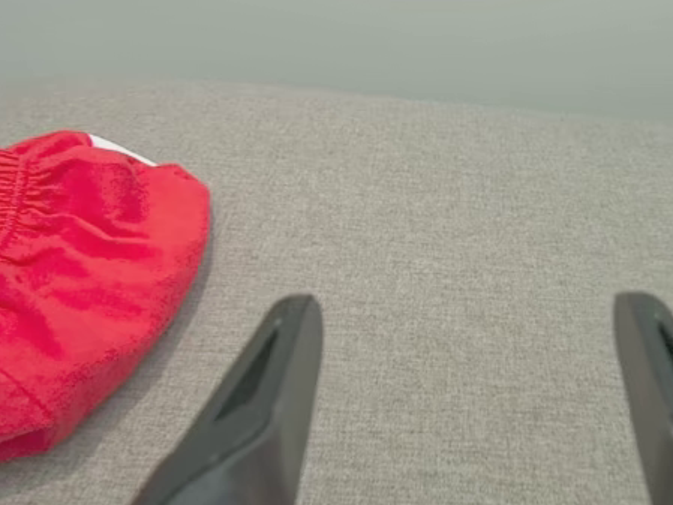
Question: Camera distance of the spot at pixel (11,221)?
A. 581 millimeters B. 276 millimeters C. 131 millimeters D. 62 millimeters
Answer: B

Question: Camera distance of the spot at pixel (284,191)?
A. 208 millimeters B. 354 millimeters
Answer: B

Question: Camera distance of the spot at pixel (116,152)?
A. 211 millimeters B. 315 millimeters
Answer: B

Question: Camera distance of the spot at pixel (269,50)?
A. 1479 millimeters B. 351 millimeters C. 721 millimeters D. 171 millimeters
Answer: C

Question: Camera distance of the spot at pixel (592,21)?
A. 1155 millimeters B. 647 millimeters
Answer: B

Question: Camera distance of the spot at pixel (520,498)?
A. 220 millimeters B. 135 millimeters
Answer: A

